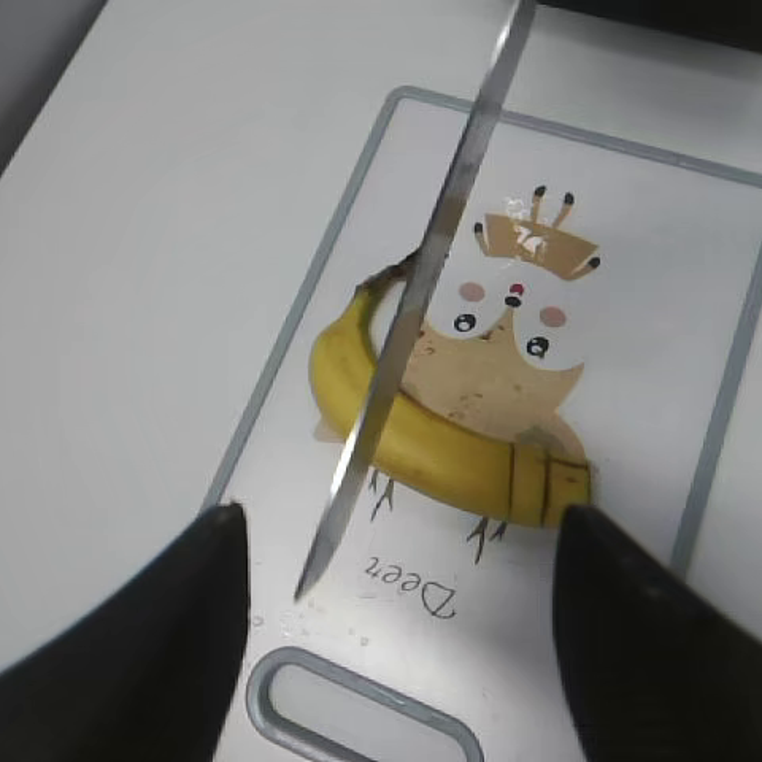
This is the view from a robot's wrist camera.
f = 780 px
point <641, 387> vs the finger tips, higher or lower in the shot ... higher
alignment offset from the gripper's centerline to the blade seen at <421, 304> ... 1.5 cm right, then 4.5 cm down
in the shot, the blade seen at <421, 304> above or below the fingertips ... above
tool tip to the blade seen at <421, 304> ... 29.6 cm
